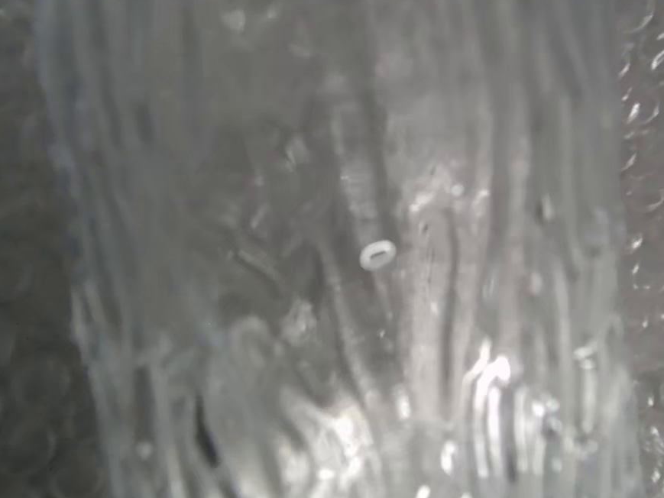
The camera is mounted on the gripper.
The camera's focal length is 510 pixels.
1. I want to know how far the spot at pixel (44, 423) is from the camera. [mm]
It's roughly 99 mm from the lens.
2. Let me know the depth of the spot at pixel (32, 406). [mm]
Estimated at 98 mm.
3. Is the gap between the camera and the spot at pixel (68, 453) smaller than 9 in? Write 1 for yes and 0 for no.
1
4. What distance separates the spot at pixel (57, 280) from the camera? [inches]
Close to 3.8 in.
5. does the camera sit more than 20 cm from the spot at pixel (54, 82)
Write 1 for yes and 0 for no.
0
